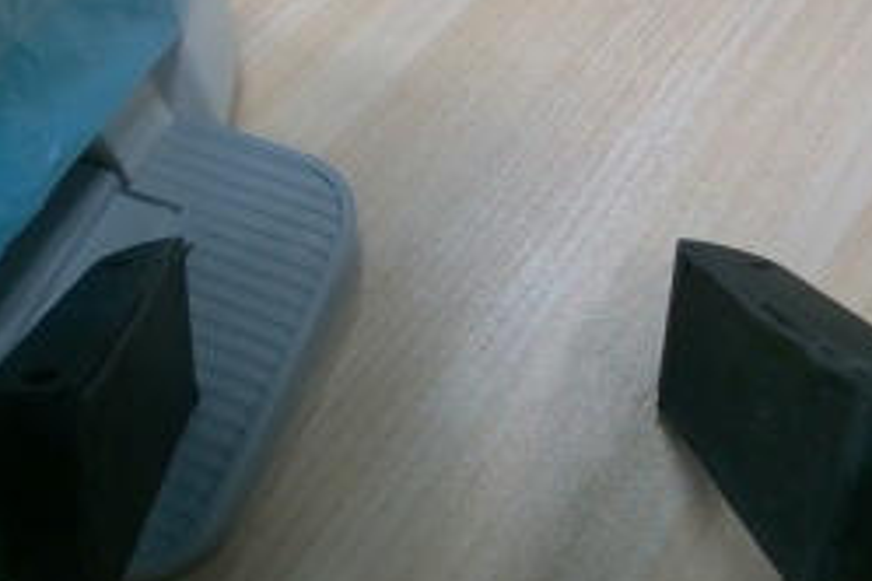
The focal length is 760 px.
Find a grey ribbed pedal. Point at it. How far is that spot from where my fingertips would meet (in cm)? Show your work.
Where the fingertips would meet: pixel (436, 288), depth ≈ 11.4 cm
Grey ribbed pedal: pixel (264, 201), depth ≈ 12.7 cm
Forward = object depth - fingertip depth = 12.7 - 11.4 = 1.3 cm
Right of the fingertips ≈ -2.7 cm
Down from the fingertips ≈ -1.4 cm
Total distance = √(forward² + right² + down²) = √(1.3² + (-2.7)² + (-1.4)²) = 3.3 cm
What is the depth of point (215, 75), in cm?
14.1
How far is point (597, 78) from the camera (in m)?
0.144
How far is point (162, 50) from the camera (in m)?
0.117
